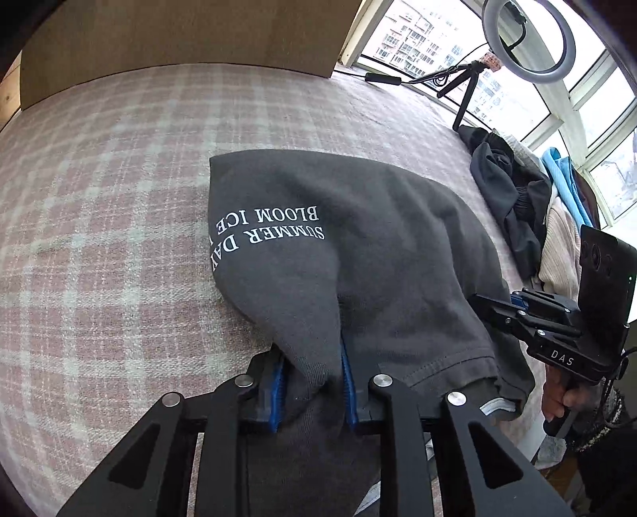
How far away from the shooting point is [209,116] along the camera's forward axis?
6.83 inches

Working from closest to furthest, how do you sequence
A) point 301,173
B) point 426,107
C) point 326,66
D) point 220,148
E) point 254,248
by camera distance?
point 254,248 → point 301,173 → point 220,148 → point 326,66 → point 426,107

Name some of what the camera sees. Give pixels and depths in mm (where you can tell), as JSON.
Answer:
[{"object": "dark grey T-shirt", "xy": [358, 247], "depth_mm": 120}, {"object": "tripod", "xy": [522, 35]}, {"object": "pink plaid bedcover", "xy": [99, 207]}]

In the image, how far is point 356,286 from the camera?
0.115 m

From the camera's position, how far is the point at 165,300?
4.46 inches

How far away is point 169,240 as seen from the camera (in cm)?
12.6

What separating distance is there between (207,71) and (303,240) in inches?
10.70

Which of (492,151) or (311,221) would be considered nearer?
(311,221)

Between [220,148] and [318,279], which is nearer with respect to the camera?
[318,279]

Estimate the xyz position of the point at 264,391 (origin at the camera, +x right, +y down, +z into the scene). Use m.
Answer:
(-0.016, 0.040, 0.072)

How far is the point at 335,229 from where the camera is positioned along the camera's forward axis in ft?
0.397

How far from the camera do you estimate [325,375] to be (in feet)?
0.275

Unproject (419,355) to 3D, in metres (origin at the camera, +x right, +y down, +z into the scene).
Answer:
(0.054, 0.045, 0.111)

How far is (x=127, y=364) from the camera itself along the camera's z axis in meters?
0.093

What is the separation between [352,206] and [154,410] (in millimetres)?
124

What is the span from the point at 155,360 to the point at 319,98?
30.1 centimetres

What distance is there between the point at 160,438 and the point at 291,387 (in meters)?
0.053

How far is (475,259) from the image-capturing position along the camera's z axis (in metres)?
0.151
